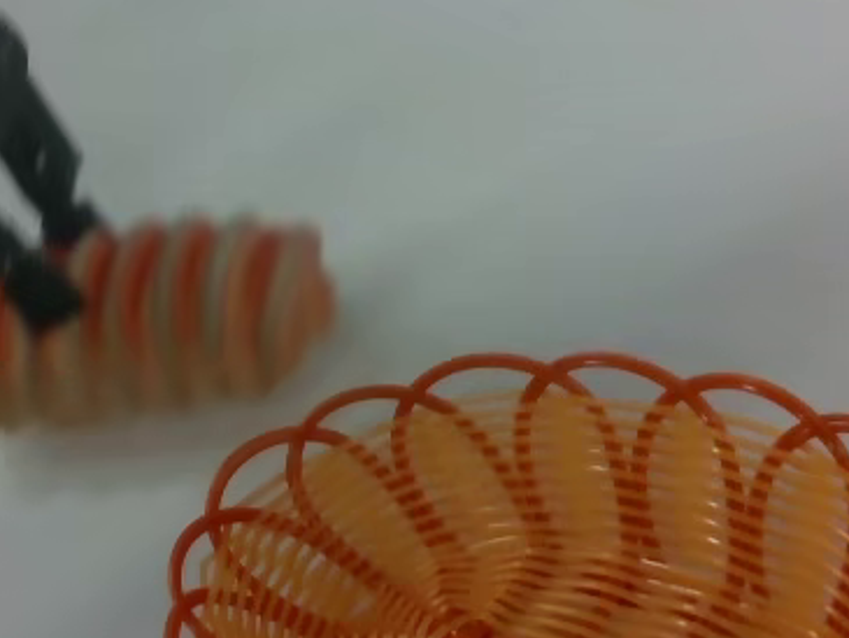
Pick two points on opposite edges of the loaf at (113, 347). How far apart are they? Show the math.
Actual size ≈ 7.5 cm
Endpoints: (91, 234), (127, 419)
Size in pixels = √((127 - 91)² + (419 - 234)²) = 188 px
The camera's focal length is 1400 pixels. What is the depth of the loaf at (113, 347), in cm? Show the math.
Distance from the camera = focal length × actual size / size in pixels = 1400 × 7.5 / 188 = 55.9 cm
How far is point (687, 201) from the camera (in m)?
0.56
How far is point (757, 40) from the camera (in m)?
0.62
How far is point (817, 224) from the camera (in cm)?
52.4
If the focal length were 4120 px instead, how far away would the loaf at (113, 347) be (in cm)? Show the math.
Distance from the camera = focal length × actual size / size in pixels = 4120 × 7.5 / 188 = 164.4 cm
